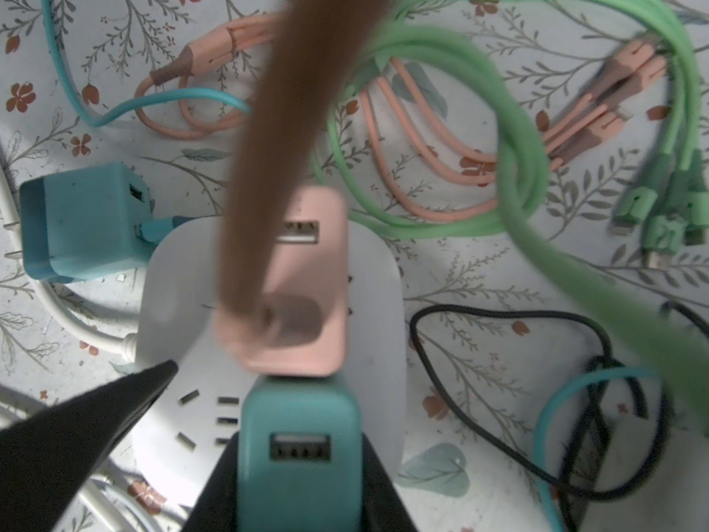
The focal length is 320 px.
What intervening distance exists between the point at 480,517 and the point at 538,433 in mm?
40

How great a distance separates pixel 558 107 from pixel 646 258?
73 millimetres

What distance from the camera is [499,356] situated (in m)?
0.15

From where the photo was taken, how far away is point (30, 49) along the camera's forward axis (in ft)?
0.48

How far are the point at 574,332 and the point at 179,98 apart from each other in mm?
206

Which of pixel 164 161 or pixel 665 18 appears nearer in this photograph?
pixel 164 161

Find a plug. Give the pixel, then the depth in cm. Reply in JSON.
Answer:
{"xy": [294, 418], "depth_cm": 6.6}

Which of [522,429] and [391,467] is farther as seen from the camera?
[522,429]

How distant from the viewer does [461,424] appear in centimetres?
14.5

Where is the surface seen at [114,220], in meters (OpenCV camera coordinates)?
(-0.098, -0.017, 0.118)

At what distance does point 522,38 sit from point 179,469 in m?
0.23

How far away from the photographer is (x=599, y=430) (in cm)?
14.6

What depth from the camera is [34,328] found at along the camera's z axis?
130 mm

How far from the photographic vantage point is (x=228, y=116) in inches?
6.04

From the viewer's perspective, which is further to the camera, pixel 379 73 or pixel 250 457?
pixel 379 73

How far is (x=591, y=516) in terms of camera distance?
13.2cm

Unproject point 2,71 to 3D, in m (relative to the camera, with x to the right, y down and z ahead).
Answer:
(-0.190, -0.099, 0.145)

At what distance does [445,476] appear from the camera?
0.465ft
